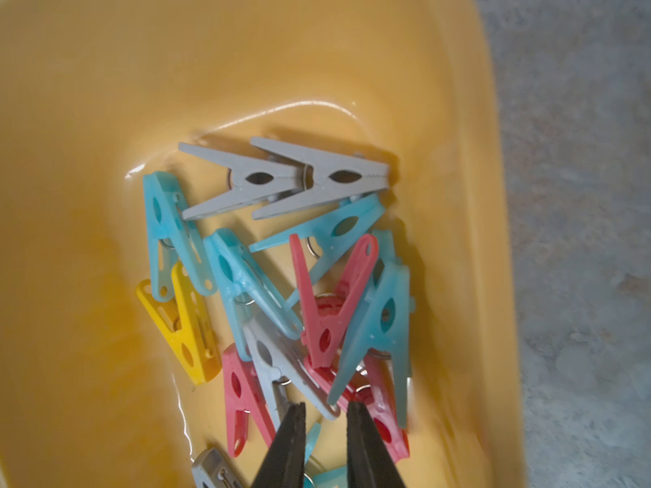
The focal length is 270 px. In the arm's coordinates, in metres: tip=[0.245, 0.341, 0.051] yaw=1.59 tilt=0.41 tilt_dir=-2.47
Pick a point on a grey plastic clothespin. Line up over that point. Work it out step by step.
Grey plastic clothespin: pixel (281, 372)
Going straight down, the gripper lands at: (333, 400)
Error right in the image ~ -0.025 m
Error up in the image ~ 0.000 m
Image right, in the arm's axes = (cos(yaw), sin(yaw)) = (cos(1.59), sin(1.59)) = (-0.019, 1.000)
Image up, in the arm's axes = (-sin(yaw), cos(yaw)) = (-1.000, -0.019)
Move = error right * image right + error up * image up = -0.025 * (-0.019, 1.000) + 0.000 * (-1.000, -0.019) = (0.000, -0.025) m
Goal = tip + move = (0.245, 0.341) + (0.000, -0.025) = (0.245, 0.316) m
Distance to move = sqrt(0.000**2 + (-0.025)**2) = 0.025 m
Lined up to begin with (within 0.02 m)? 0.025 >= 0.02, so no
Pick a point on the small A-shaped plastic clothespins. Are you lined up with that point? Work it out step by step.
Small A-shaped plastic clothespins: pixel (327, 312)
Going straight down, the gripper lands at: (333, 400)
Error right in the image ~ -0.004 m
Error up in the image ~ 0.029 m
Image right, in the arm's axes = (cos(yaw), sin(yaw)) = (cos(1.59), sin(1.59)) = (-0.019, 1.000)
Image up, in the arm's axes = (-sin(yaw), cos(yaw)) = (-1.000, -0.019)
Move = error right * image right + error up * image up = -0.004 * (-0.019, 1.000) + 0.029 * (-1.000, -0.019) = (-0.029, -0.005) m
Goal = tip + move = (0.245, 0.341) + (-0.029, -0.005) = (0.216, 0.336) m
Distance to move = sqrt((-0.029)**2 + (-0.005)**2) = 0.029 m
Lined up (within 0.02 m)? 0.029 >= 0.02, so no
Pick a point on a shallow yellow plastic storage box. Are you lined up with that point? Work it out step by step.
Shallow yellow plastic storage box: pixel (73, 168)
Going straight down, the gripper lands at: (333, 400)
Error right in the image ~ -0.111 m
Error up in the image ~ 0.080 m
Image right, in the arm's axes = (cos(yaw), sin(yaw)) = (cos(1.59), sin(1.59)) = (-0.019, 1.000)
Image up, in the arm's axes = (-sin(yaw), cos(yaw)) = (-1.000, -0.019)
Move = error right * image right + error up * image up = -0.111 * (-0.019, 1.000) + 0.080 * (-1.000, -0.019) = (-0.078, -0.113) m
Goal = tip + move = (0.245, 0.341) + (-0.078, -0.113) = (0.167, 0.228) m
Distance to move = sqrt((-0.078)**2 + (-0.113)**2) = 0.137 m
Lined up (within 0.02 m)? 0.137 >= 0.02, so no
